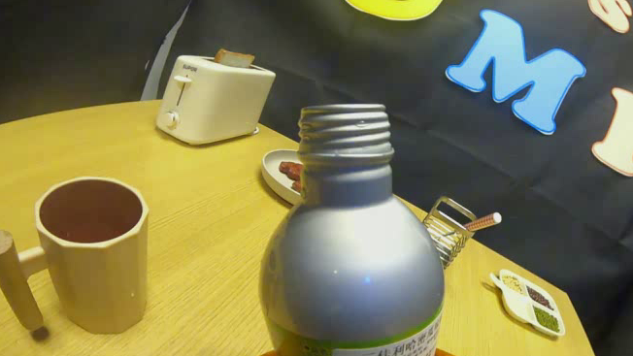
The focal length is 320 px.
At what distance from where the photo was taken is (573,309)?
0.44 meters

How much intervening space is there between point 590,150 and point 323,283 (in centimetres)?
85.5

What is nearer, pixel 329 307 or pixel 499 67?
pixel 329 307

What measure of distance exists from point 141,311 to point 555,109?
2.956 ft

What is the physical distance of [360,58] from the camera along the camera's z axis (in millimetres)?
802

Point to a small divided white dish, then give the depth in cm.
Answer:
[529,303], 39.3 cm

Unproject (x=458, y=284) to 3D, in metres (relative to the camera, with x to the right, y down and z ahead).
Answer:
(0.211, 0.179, 0.414)

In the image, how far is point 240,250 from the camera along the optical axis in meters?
0.34

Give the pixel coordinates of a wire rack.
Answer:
(449, 227)

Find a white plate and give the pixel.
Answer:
(280,179)

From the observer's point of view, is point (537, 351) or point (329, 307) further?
point (537, 351)

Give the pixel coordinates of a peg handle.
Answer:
(18, 283)

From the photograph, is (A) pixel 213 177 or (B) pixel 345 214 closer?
(B) pixel 345 214

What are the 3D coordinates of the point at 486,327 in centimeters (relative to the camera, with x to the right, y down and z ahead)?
(22.2, 22.1, 33.0)

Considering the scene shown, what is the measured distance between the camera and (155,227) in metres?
0.34

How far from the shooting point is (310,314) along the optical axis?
7.7cm

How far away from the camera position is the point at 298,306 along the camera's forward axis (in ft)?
0.26

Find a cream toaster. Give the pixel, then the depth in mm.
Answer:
(214, 99), 528 mm

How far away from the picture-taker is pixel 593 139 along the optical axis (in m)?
0.57

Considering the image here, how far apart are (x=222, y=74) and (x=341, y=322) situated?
53.3 cm

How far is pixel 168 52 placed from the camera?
106.9cm

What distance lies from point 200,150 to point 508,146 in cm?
69.6

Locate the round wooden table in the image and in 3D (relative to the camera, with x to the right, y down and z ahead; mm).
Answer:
[189, 274], at (-130, 104, 288)
